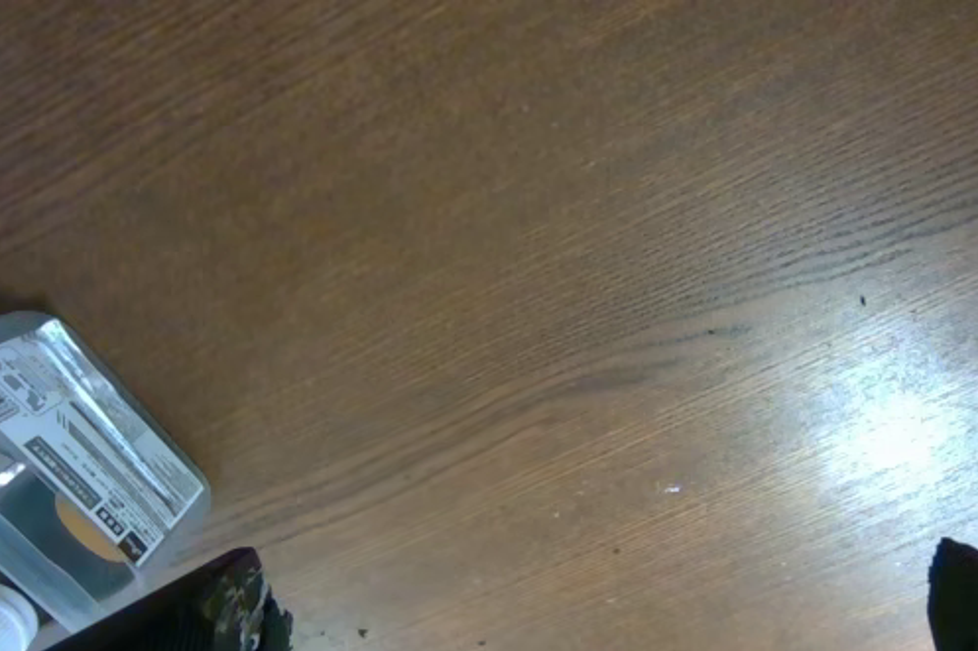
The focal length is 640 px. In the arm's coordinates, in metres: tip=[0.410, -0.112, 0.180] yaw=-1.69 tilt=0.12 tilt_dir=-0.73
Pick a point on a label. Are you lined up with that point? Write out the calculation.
Label: at (32, 382)
Going straight down, the gripper lands at: (547, 290)
Gap right in the image ≈ -0.188 m
Gap up in the image ≈ -0.022 m
Image right, in the arm's axes = (cos(yaw), sin(yaw)) = (cos(-1.69), sin(-1.69)) = (-0.119, -0.993)
Image up, in the arm's axes = (-sin(yaw), cos(yaw)) = (0.993, -0.119)
Move = gap right × image right + gap up × image up = -0.188 × (-0.119, -0.993) + (-0.022) × (0.993, -0.119) = (0.001, 0.189) m
New position = tip + move = (0.410, -0.112) + (0.001, 0.189) = (0.411, 0.077) m
Distance to move = √(0.001² + 0.189²) = 0.189 m
Lined up (within 0.02 m)? 0.189 ≥ 0.02, so no
